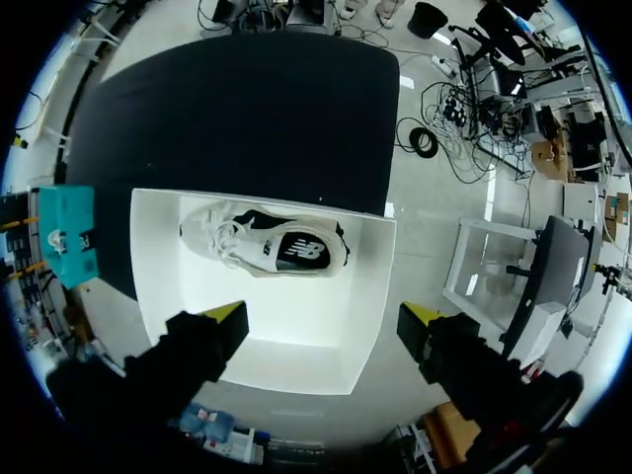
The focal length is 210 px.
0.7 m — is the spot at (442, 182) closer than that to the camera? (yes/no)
no
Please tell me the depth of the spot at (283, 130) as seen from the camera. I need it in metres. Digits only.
0.344
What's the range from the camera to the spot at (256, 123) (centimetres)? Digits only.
33.8
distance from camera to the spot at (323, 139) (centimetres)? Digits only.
35.0
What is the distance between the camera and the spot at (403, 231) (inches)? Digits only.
46.9
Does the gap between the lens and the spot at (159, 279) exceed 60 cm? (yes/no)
no
